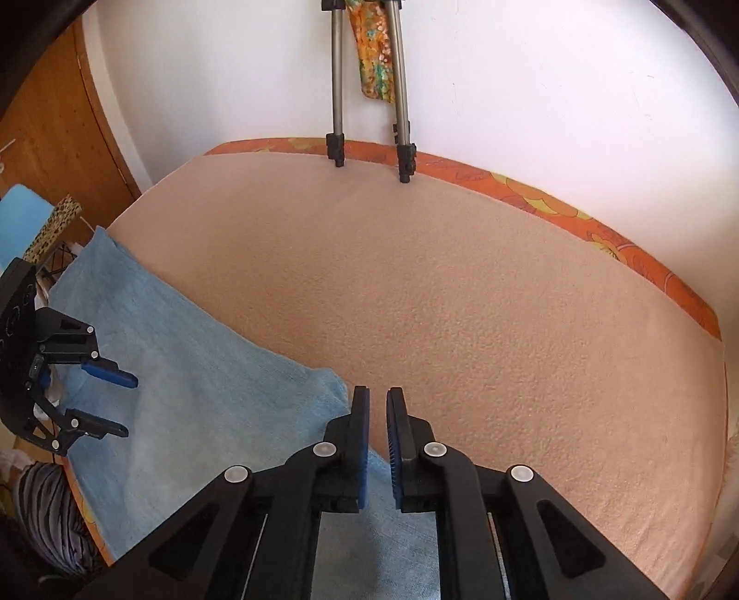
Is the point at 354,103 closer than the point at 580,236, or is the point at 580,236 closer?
the point at 580,236

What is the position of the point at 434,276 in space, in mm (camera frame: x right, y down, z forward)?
(56, -35, 241)

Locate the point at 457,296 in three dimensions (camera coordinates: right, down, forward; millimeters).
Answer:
(72, -17, 227)

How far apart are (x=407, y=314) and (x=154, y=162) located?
1.568 meters

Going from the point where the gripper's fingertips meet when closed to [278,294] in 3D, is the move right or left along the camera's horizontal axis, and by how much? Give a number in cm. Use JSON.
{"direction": "left", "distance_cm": 8.3}

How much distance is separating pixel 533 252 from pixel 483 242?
0.056 meters

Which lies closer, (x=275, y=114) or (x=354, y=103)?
(x=354, y=103)

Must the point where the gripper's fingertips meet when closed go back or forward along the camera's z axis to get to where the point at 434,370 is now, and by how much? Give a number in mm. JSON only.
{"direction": "forward", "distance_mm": 63}

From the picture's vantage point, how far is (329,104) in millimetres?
392

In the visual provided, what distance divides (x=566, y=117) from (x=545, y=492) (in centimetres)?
39.7

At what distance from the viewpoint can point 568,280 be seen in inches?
9.07

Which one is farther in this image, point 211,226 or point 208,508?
point 211,226

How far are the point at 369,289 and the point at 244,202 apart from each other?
0.251 m

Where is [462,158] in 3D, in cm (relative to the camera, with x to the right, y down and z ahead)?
(13.8, -23.8, 36.5)

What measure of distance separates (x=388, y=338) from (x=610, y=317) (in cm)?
22.0

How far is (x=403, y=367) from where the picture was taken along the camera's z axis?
196 millimetres

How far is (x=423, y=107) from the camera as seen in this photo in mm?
328

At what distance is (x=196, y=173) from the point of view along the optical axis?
0.481 metres

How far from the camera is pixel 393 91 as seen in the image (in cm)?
30.1

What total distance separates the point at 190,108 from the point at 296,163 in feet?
1.908

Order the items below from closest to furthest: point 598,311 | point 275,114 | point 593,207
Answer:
point 598,311 → point 593,207 → point 275,114

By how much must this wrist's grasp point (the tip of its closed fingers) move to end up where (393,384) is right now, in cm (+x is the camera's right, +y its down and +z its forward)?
(1.4, 0.9, 6.0)

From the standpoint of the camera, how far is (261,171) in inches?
16.06

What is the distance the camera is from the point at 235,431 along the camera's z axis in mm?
167

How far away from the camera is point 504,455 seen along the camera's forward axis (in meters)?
0.153

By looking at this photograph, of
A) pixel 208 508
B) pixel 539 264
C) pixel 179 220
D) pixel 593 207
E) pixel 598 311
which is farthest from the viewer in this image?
pixel 179 220

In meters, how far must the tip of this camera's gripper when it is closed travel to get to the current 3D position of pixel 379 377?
0.064
